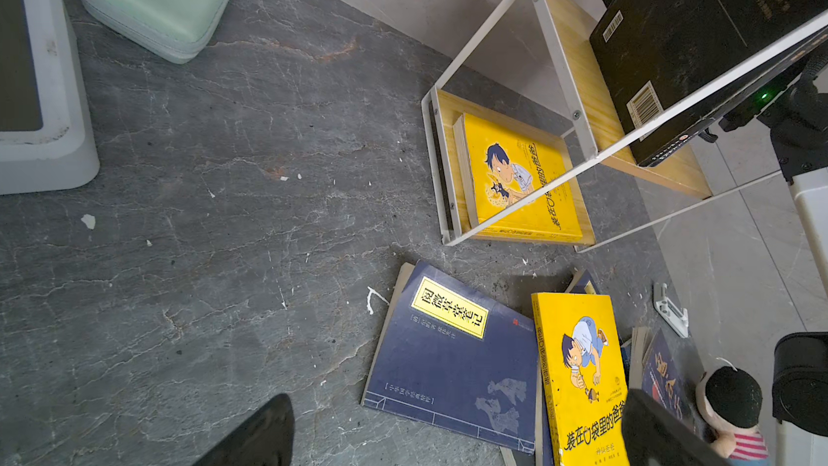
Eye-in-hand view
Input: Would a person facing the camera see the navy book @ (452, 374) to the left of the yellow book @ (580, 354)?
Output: no
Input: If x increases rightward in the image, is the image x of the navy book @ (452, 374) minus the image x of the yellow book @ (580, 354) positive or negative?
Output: negative
